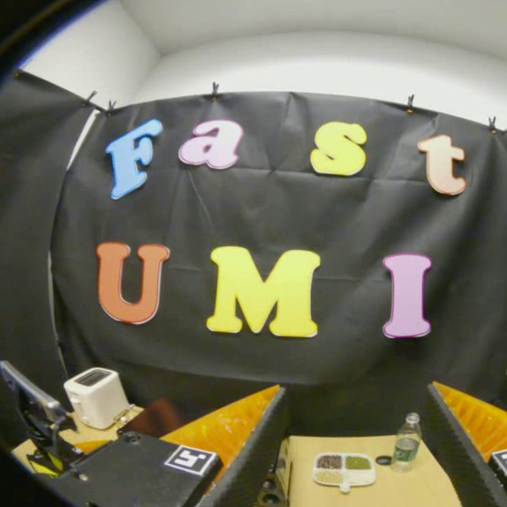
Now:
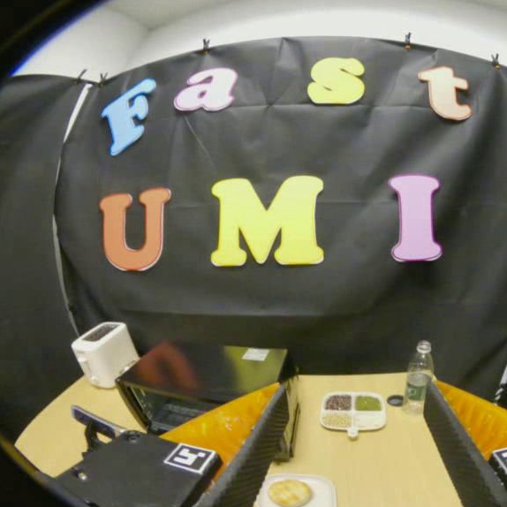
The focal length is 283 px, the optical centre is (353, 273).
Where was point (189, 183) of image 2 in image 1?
[188, 244]
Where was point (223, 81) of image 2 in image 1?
[228, 137]
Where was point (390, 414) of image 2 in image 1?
[380, 472]
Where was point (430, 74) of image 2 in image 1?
[429, 144]
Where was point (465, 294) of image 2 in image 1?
[450, 364]
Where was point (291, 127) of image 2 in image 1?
[291, 197]
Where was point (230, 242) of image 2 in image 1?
[227, 309]
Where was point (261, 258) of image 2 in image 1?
[256, 328]
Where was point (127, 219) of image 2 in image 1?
[124, 270]
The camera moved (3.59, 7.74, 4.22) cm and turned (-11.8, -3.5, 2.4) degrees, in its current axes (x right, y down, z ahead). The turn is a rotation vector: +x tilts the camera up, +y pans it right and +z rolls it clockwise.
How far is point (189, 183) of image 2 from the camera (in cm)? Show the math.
In image 1: (188, 244)
Lens distortion: too large to triangulate
Estimated depth ≈ 74.8 cm
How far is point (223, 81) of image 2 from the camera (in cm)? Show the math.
In image 1: (228, 137)
Lens distortion: too large to triangulate
Estimated depth ≈ 69.2 cm
